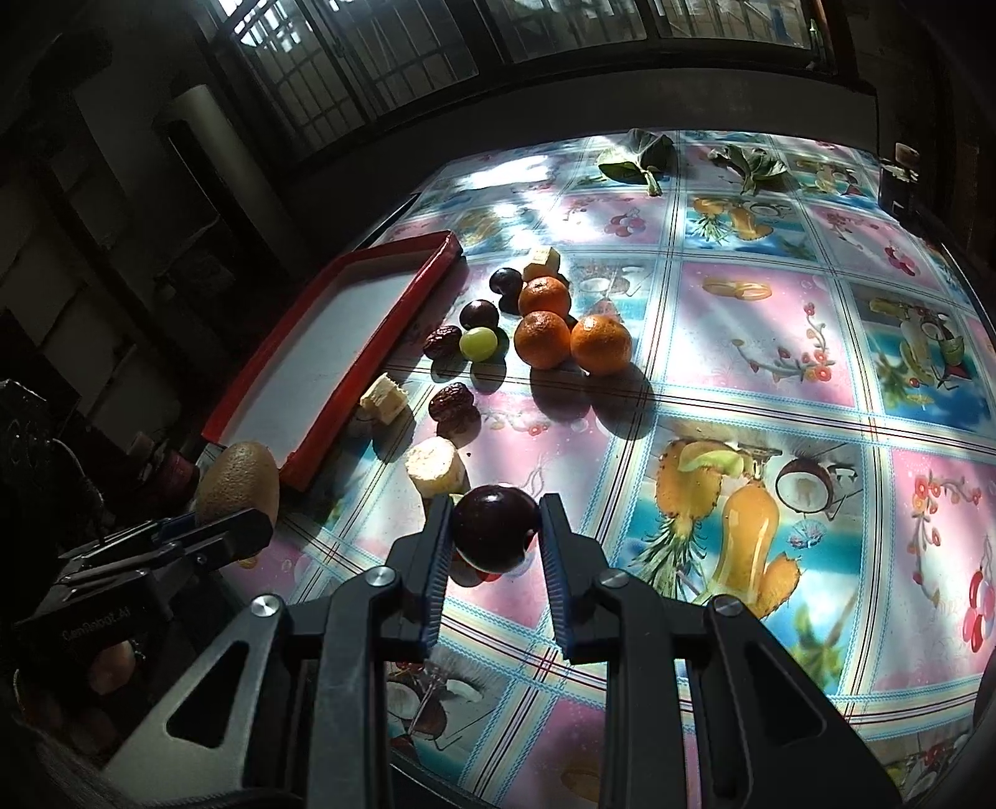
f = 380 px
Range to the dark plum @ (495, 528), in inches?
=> 4.1
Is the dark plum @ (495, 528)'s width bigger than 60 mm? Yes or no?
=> No
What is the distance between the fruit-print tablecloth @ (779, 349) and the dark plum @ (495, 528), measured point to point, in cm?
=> 20.3
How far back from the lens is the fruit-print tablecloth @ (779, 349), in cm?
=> 18.4
